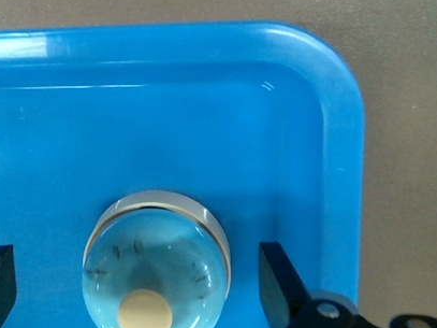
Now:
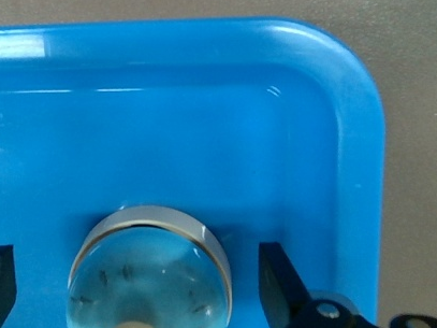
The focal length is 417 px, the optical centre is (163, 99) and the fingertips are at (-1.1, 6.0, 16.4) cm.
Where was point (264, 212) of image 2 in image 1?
[258, 195]
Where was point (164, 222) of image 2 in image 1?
[169, 204]
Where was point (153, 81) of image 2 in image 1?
[156, 78]
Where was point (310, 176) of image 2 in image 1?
[300, 163]
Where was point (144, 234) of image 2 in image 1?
[151, 215]
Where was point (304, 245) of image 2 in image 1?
[294, 227]
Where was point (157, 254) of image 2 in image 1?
[164, 232]
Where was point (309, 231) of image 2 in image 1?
[298, 213]
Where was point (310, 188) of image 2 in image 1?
[300, 174]
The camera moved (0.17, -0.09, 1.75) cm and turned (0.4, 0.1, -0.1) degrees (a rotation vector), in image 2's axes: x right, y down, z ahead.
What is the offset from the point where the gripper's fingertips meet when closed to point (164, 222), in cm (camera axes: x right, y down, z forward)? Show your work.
In image 1: (169, 204)
Lens distortion: small
Corrected for the turn = (169, 204) rotated by (-0.4, -0.1, 0.1) degrees = (168, 207)
Disparity in y = 207 − 222 = -15 px
Pixels from centre = 207 − 99 = 108 px
Depth = (focal length × move down − pixels from centre × move ahead) ÷ disparity = (417 × (-0.09) − 108 × 1.75) ÷ (-15) = (-37.53 − 189) ÷ (-15) = -226.53 ÷ (-15) = 15.1 cm
Right of the camera = (x − centre x) × depth ÷ focal length = (164 − 163) × 15.1 ÷ 417 = 0.0 cm
Down from the camera = (y − centre y) × depth ÷ focal length = (222 − 99) × 15.1 ÷ 417 = 4.5 cm
From the fingertips = (right, down, depth) − fingertips = (0.0, 4.5, 15.1) − (-1.1, 6.0, 16.4) = (1.1, -1.5, -1.3) cm
Between the fingers? maybe
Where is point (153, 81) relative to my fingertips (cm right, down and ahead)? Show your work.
In image 1: (156, 78)
Lens distortion: small
Corrected for the turn = (156, 78) rotated by (-0.4, -0.1, 0.1) degrees = (155, 81)
Disparity in x = 155 − 153 = 2 px, too small to triangulate
Depth by eye ≈ 15.5 cm
Right of the camera = (x − centre x) × depth ÷ focal length = (153 − 163) × 15.5 ÷ 417 = -0.4 cm
Down from the camera = (y − centre y) × depth ÷ focal length = (81 − 99) × 15.5 ÷ 417 = -0.7 cm
From the fingertips = (right, down, depth) − fingertips = (-0.4, -0.7, 15.5) − (-1.1, 6.0, 16.4) = (0.7, -6.7, -0.9) cm
Between the fingers? no
